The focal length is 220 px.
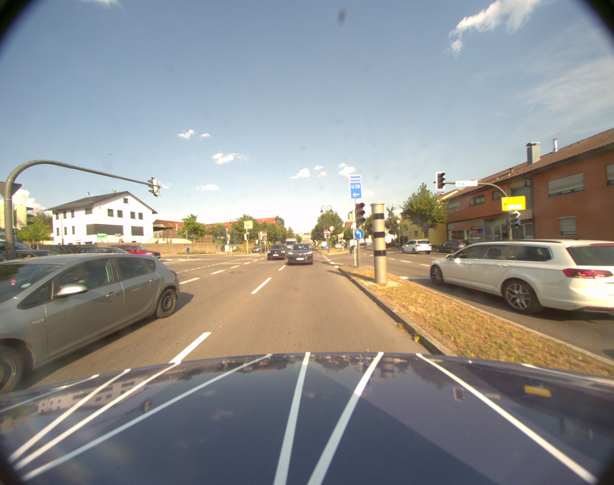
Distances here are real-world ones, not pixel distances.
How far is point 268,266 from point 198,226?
2494cm

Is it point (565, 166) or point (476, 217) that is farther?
point (476, 217)

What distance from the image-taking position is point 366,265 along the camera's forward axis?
14.9 m

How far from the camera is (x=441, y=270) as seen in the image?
6.78 meters

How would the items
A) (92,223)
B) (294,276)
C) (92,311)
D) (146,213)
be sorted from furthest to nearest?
(146,213)
(92,223)
(294,276)
(92,311)

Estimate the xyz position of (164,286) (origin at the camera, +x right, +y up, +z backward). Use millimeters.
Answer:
(-3130, -906, -4711)

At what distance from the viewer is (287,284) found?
886 centimetres

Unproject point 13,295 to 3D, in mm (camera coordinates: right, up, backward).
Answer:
(-4023, -696, -2943)

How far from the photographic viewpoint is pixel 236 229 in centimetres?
4644

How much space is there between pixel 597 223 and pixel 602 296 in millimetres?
18826

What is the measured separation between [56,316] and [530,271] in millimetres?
7570

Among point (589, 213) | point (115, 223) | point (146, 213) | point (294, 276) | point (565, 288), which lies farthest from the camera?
point (146, 213)

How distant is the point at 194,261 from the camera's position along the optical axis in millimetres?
21746

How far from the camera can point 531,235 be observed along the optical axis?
63.2ft

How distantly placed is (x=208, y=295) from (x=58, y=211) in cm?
5356

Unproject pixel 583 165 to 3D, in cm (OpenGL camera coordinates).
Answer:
(1925, 558, -1511)

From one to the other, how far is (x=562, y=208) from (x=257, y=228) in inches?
1722

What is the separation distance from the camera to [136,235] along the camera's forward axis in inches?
1682

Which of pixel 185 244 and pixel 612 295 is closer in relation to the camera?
pixel 612 295

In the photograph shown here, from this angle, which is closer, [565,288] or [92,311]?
[92,311]

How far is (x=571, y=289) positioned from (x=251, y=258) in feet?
82.8

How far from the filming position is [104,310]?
10.9 feet

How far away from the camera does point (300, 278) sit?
10200 mm
